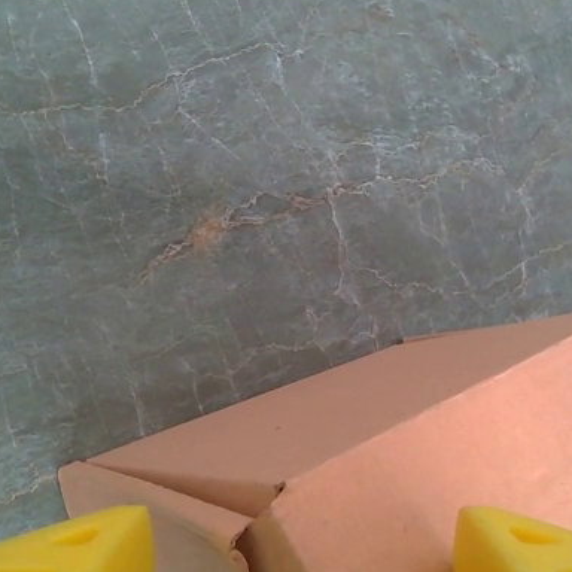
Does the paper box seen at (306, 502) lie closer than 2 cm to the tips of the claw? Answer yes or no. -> Yes
